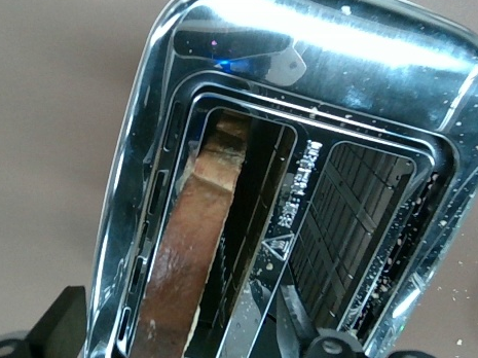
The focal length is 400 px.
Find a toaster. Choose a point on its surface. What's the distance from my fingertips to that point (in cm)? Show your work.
Where the fingertips would meet: at (181, 300), depth ≈ 16.4 cm
Toaster: at (371, 101), depth ≈ 15.1 cm
Forward = object depth − fingertip depth = 15.1 − 16.4 = -1.3 cm
Right of the fingertips ≈ 7.3 cm
Down from the fingertips ≈ -8.1 cm
Total distance = √(forward² + right² + down²) = √((-1.3)² + 7.3² + (-8.1)²) = 11.0 cm
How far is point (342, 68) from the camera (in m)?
0.147
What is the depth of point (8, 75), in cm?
33.7
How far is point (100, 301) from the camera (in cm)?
18.8
